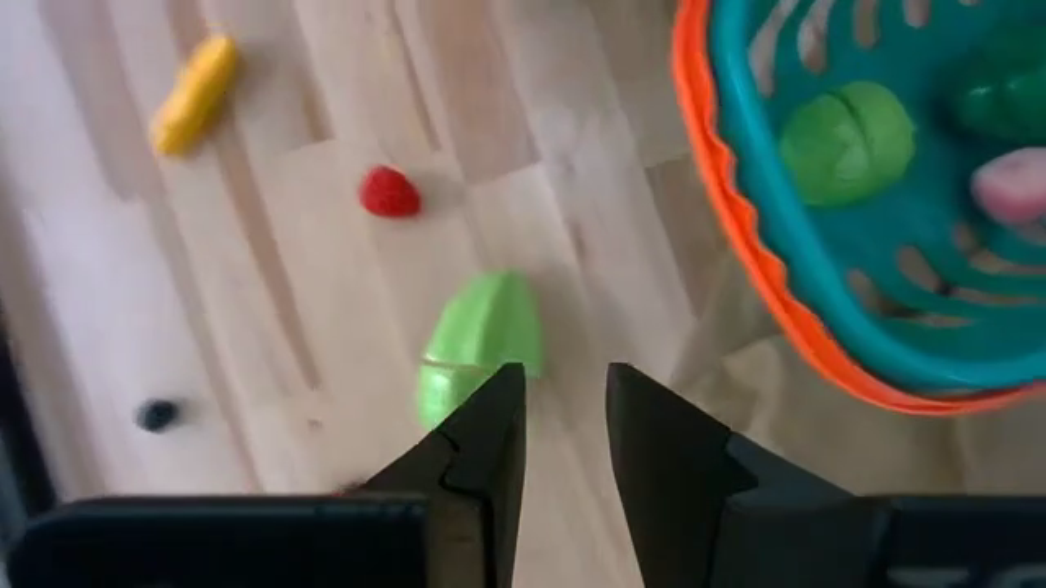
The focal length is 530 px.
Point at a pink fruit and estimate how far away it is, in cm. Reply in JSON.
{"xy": [1010, 177], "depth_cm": 22.0}
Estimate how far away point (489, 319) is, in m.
0.215
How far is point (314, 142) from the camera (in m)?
0.255
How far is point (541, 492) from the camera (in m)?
0.250
